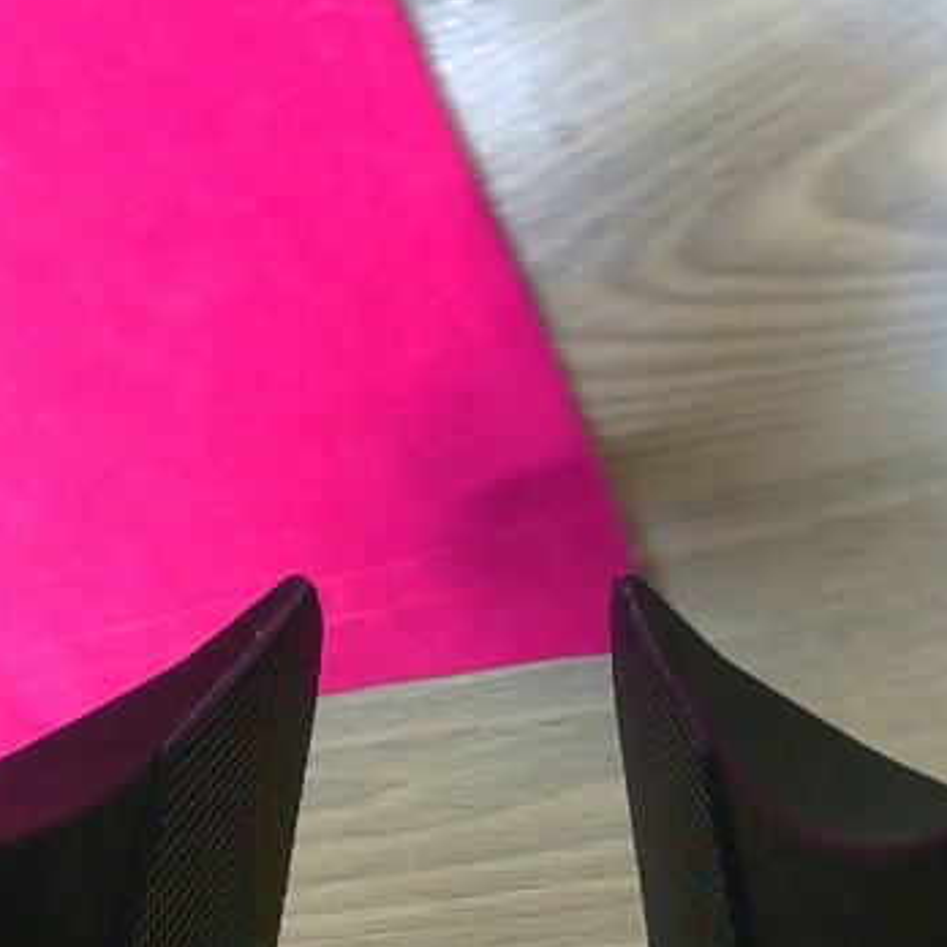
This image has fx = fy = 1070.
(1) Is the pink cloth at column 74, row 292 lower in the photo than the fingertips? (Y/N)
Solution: N
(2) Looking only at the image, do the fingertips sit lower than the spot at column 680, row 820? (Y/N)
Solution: N
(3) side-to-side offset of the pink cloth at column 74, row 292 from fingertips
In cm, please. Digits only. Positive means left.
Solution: 6.7
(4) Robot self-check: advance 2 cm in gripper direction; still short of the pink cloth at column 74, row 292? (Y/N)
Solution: Y
